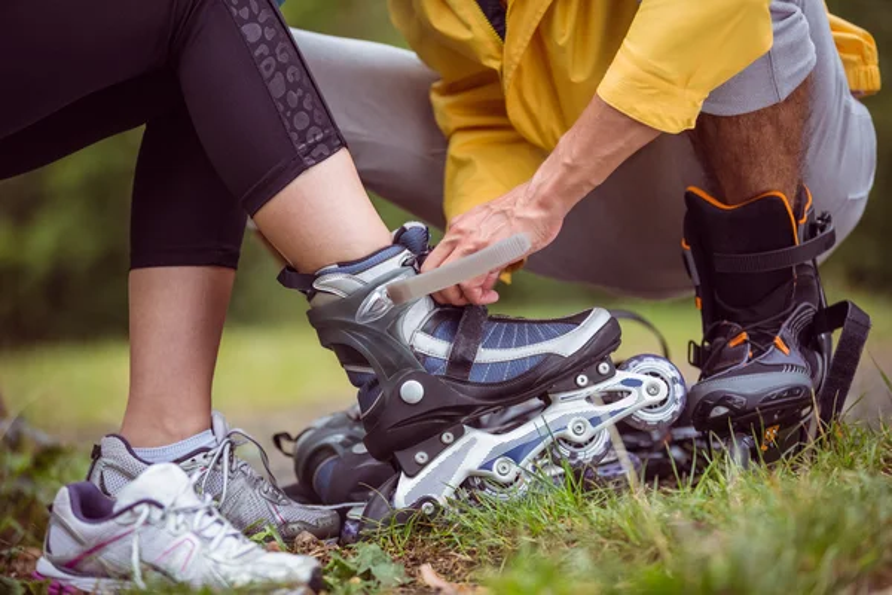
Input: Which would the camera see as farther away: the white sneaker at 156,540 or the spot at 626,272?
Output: The spot at 626,272.
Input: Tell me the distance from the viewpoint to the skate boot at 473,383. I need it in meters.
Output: ~1.41 metres.
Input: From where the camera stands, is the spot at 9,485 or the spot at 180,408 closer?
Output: The spot at 180,408.
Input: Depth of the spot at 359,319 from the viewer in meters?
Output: ~1.40 metres.
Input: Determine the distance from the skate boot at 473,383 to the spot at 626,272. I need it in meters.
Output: ~0.52 metres.
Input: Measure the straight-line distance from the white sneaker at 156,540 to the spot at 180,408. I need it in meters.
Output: ~0.23 metres.
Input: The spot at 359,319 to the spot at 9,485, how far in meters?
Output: ~0.67 metres.
